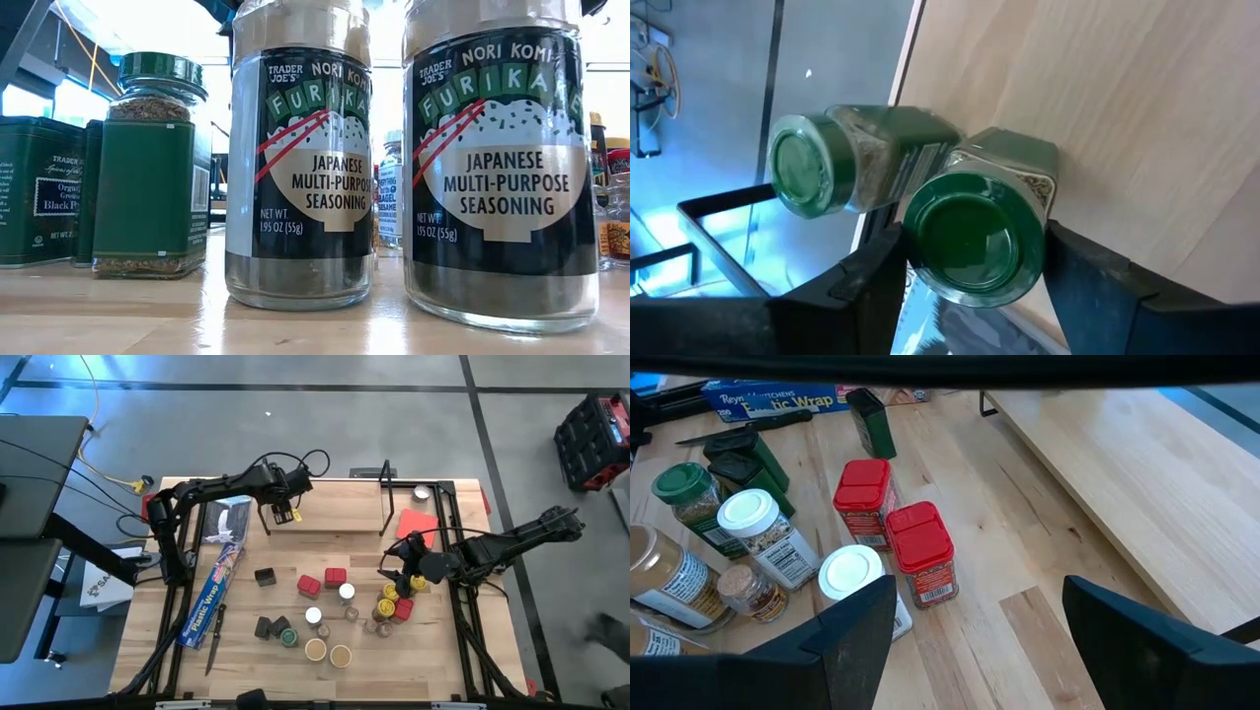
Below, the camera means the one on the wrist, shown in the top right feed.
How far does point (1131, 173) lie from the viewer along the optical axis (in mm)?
158

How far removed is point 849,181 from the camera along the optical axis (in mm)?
127

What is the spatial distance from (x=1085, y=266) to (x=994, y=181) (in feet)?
0.100

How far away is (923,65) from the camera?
0.205 m

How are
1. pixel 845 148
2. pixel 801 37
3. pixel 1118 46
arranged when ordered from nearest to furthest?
pixel 845 148, pixel 1118 46, pixel 801 37

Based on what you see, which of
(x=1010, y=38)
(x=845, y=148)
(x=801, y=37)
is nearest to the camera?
(x=845, y=148)

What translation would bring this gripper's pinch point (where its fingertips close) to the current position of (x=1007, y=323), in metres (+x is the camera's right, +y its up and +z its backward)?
(0.038, -0.095, -0.143)

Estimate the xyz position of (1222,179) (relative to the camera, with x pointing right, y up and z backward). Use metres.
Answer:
(0.123, 0.000, -0.141)

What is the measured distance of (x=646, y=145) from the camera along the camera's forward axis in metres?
2.469

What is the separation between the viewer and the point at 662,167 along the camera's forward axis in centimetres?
251.9

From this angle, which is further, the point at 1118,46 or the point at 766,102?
the point at 766,102

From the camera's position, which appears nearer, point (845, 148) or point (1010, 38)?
point (845, 148)

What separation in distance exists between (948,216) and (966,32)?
13.5 centimetres

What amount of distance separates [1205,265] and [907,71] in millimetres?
219

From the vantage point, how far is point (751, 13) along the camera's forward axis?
1.600m

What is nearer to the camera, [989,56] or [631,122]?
[989,56]

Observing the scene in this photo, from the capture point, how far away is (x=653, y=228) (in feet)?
9.480

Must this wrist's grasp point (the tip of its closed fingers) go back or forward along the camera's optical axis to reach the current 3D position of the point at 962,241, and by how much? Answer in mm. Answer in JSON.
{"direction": "back", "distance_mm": 17}

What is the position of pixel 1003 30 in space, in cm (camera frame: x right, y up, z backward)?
(3.1, 8.2, -17.5)

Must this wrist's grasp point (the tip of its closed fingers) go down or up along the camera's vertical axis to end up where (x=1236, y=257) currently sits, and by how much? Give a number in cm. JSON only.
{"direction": "down", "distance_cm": 2.4}

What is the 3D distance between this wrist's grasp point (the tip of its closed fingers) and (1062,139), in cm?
9.0

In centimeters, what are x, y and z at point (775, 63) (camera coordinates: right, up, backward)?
(-86.1, 58.1, -157.9)

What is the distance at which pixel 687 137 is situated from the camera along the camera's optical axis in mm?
2208

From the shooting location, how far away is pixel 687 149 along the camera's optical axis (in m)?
2.244

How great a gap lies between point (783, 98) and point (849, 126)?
1.706 metres

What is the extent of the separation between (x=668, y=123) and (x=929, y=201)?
3045 millimetres
